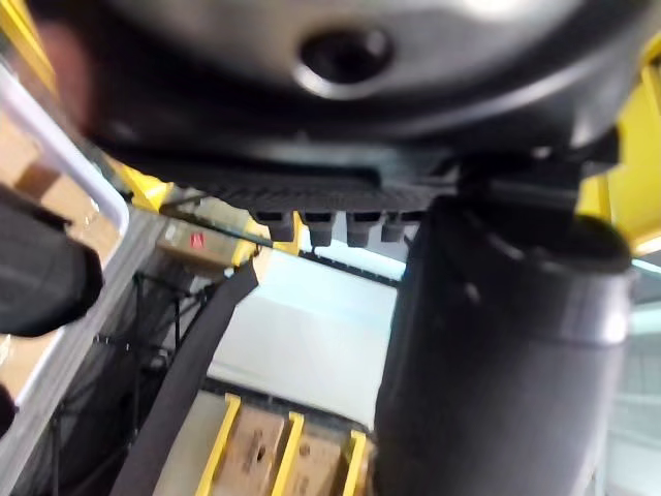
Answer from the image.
* **the spot at [634, 69] depth:** 0.04 m.
* **viewer distance to the spot at [416, 214]:** 0.11 m.
* **the spot at [436, 115] camera distance:** 0.05 m.
* **estimated depth of the spot at [418, 267]:** 0.06 m.
* **sensor-to-spot at [432, 428] distance:** 0.06 m.
* **dist the spot at [434, 320] to the spot at [634, 69]:** 0.05 m.
* **dist the spot at [416, 214] to the spot at [432, 428]:** 0.07 m.
* **lens-to-spot at [434, 320] distance:** 0.06 m.
